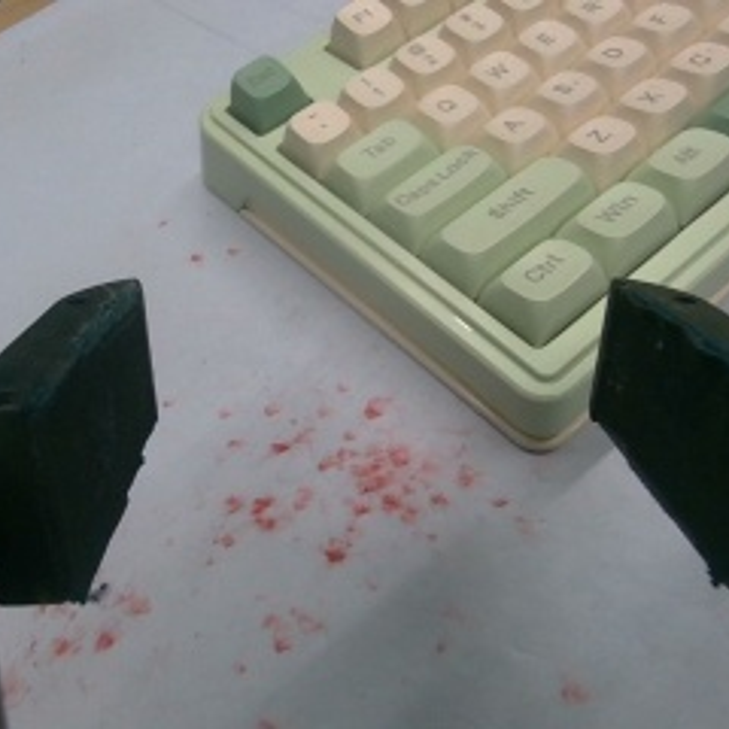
Tell me: right or left, which way does the Ctrl key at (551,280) have to move to be centred across the width of the photo?
Answer:
left
Looking at the gripper camera image, is the Ctrl key narrower than 1cm? Write 1 for yes and 0 for no.
Answer:
0
Quick one: in the image, is the Ctrl key down or up from the keyboard at (490,156)?
Answer:
down
which way should the keyboard at (490,156) move sideways to be horizontally centered in the image? one word please.
Answer:
left
